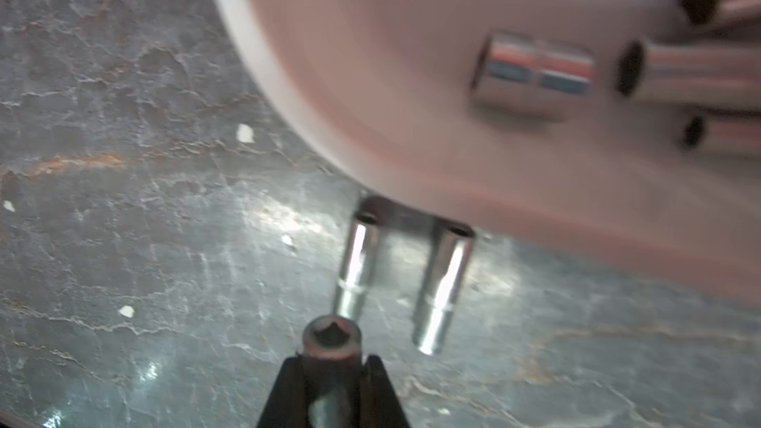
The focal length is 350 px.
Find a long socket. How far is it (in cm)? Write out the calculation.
Pixel: (720, 75)
Opposite edges: (726, 109), (730, 43)
Apparent size = √((730 - 726)² + (109 - 43)²) = 66 px
True size ≈ 1.5 cm
Distance = focal length × true size / apparent size = 350 × 1.5 / 66 = 8.0 cm
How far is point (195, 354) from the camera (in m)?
0.18
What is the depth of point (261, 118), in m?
0.13
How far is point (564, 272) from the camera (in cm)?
12.2
